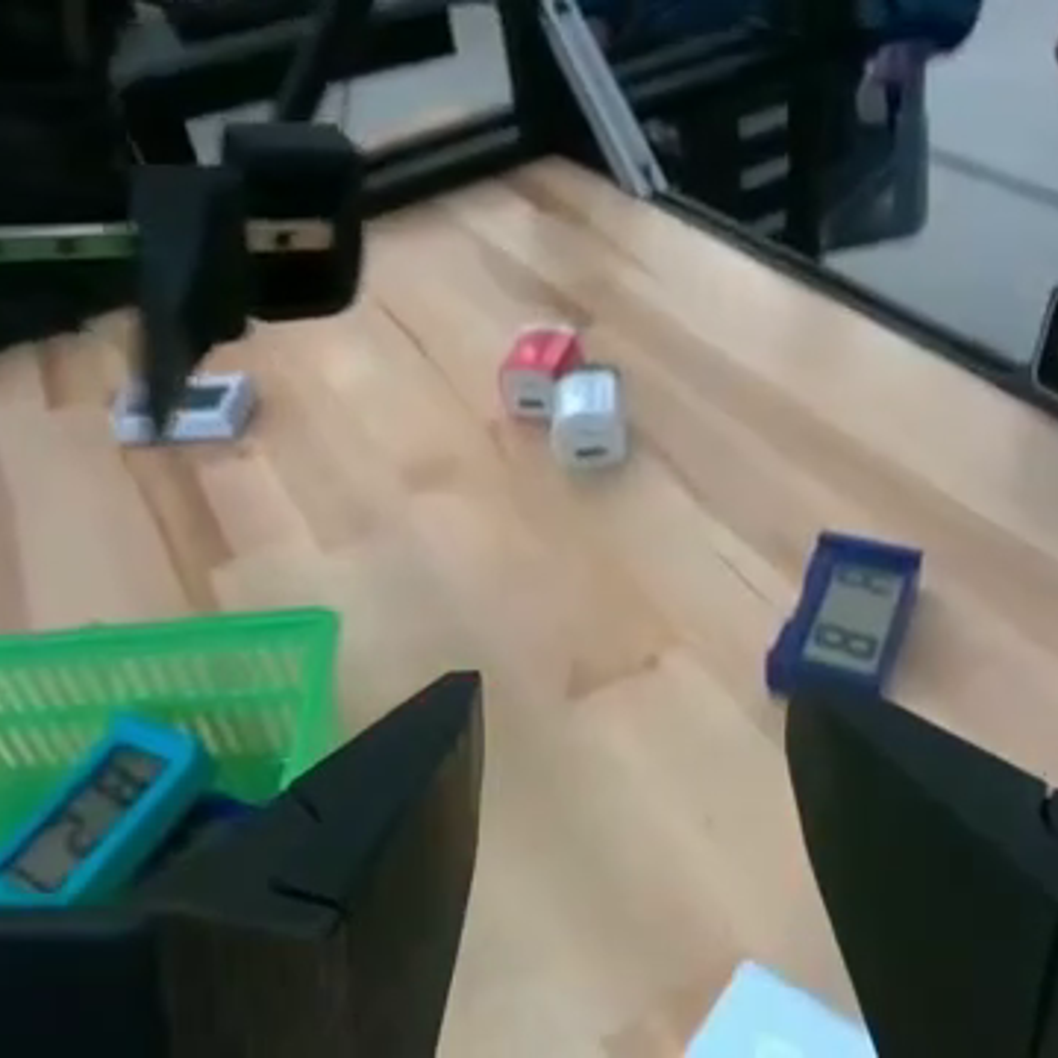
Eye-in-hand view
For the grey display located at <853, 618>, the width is 0.021 m.
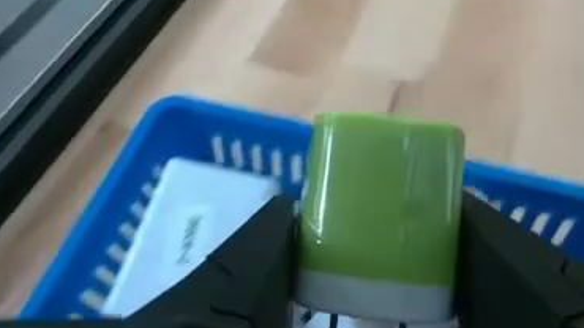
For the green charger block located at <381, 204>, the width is 0.025 m.
